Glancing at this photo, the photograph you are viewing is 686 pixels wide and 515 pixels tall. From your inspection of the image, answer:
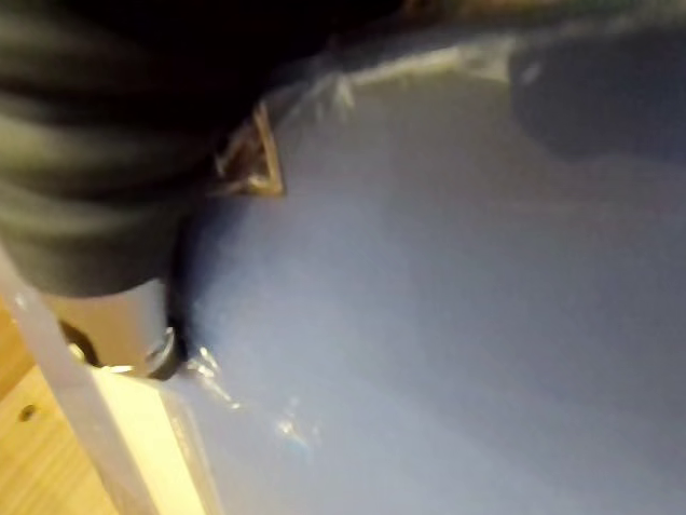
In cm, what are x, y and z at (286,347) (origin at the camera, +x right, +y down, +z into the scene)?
(-1.8, 2.9, 10.2)

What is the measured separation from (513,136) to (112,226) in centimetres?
8.9

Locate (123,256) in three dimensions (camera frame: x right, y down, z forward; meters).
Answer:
(-0.062, 0.000, 0.090)

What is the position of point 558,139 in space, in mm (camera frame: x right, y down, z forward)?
(34, -19, 53)

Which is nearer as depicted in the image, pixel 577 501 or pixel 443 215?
pixel 443 215

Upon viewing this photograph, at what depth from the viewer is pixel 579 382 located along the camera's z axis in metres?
0.065

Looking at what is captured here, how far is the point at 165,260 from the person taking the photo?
100mm

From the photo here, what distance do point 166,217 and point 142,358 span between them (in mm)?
68

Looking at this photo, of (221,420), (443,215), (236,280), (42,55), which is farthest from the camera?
(221,420)

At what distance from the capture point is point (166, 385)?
142 millimetres

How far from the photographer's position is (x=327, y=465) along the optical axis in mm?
114

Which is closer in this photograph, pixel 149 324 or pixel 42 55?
pixel 42 55

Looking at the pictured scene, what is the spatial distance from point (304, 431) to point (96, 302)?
0.082m

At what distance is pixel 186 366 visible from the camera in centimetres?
13.1

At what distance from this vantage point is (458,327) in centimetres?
7.2

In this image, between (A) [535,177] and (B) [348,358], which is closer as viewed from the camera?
(A) [535,177]

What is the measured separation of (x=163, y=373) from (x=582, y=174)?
0.149 meters

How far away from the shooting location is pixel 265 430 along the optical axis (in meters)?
0.119

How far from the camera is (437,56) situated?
0.055 m

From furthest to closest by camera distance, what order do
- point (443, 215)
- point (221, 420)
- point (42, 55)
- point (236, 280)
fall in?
point (221, 420) → point (236, 280) → point (443, 215) → point (42, 55)

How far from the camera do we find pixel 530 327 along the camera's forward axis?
66mm

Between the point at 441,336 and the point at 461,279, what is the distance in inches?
0.67

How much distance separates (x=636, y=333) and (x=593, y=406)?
0.019 metres
